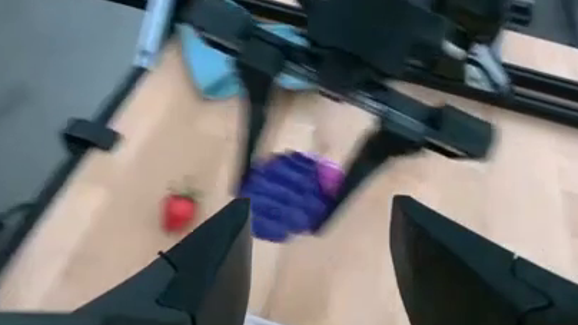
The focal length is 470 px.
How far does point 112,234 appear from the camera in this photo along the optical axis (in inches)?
17.13

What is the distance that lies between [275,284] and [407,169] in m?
0.207

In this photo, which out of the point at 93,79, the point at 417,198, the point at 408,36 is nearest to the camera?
the point at 408,36

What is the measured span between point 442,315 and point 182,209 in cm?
37.6

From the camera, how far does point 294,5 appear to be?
679 mm

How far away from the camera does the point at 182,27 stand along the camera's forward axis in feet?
1.951

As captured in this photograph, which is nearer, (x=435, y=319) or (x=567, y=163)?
(x=435, y=319)

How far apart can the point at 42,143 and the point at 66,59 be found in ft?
1.311

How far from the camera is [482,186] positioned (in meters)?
0.529

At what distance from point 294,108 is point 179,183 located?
0.566 ft

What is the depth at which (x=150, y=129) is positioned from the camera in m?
0.516

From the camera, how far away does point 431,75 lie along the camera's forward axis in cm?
61.0

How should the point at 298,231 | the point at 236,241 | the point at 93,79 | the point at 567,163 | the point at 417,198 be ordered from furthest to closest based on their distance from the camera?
the point at 93,79 → the point at 567,163 → the point at 417,198 → the point at 298,231 → the point at 236,241

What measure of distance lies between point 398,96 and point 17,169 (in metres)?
1.394

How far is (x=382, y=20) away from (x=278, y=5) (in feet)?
1.435

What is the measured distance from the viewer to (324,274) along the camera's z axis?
44.0 centimetres

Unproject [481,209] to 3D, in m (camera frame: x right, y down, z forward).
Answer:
(0.209, 0.051, 0.510)

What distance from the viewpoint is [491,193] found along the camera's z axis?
20.67 inches

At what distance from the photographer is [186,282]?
0.216ft

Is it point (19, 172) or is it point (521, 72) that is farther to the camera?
point (19, 172)

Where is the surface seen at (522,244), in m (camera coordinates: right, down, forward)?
(0.243, 0.084, 0.490)

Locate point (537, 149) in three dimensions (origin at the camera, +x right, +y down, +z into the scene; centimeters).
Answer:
(30.7, -1.6, 57.7)

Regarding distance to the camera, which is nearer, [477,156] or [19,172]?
[477,156]
